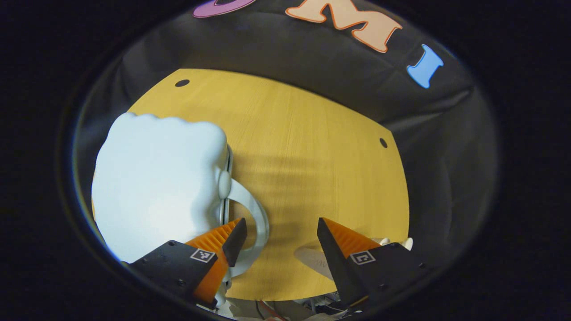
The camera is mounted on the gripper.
Of the surface at (213, 150) and the surface at (324, 192), which sits deeper in the scene? the surface at (324, 192)
What depth would a depth sensor at the camera report for the surface at (348, 173)? Measure in inches. 15.0 inches
Give me the direct distance from the surface at (233, 240) to the surface at (300, 180). Measure in inches. 9.3 inches
